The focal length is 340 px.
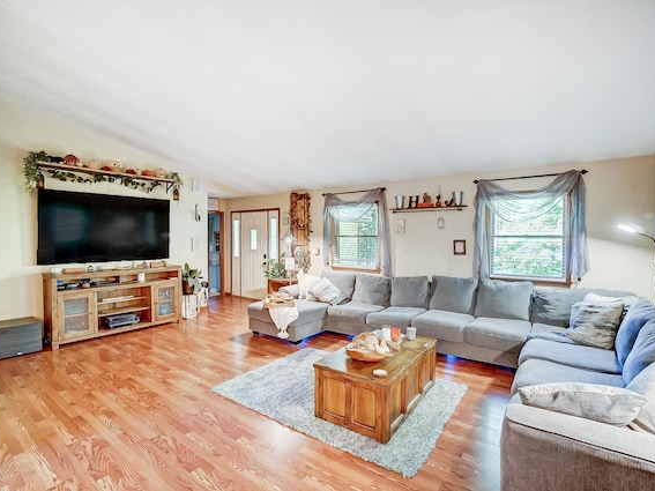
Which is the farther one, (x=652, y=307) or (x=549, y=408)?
(x=652, y=307)

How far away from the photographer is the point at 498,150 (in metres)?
3.92

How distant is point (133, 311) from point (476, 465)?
4850mm

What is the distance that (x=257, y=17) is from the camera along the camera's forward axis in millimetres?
2447

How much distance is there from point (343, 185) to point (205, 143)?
229 centimetres

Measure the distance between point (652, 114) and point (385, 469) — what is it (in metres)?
3.65

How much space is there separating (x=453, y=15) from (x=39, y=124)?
5.19 m

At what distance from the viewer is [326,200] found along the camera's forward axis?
6111mm

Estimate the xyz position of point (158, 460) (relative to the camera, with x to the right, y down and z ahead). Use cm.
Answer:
(-106, 135, 216)

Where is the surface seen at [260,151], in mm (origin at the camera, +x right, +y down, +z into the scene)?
(-960, -1345, 4925)

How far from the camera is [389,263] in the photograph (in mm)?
5404

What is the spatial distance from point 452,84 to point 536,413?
2496mm

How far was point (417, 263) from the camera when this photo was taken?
5.20m

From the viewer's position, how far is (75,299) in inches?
177

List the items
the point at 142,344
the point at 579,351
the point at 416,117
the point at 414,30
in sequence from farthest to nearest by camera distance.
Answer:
the point at 142,344, the point at 416,117, the point at 579,351, the point at 414,30

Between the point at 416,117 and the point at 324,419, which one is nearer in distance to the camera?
the point at 324,419

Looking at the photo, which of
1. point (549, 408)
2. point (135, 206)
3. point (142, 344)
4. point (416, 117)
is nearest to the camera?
point (549, 408)

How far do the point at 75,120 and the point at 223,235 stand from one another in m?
3.69

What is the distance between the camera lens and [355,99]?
3310 mm

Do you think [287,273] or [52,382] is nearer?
[52,382]

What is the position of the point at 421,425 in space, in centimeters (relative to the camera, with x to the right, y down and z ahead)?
(69, 132, 249)

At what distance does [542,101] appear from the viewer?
2920 millimetres

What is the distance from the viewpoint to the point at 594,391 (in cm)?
152
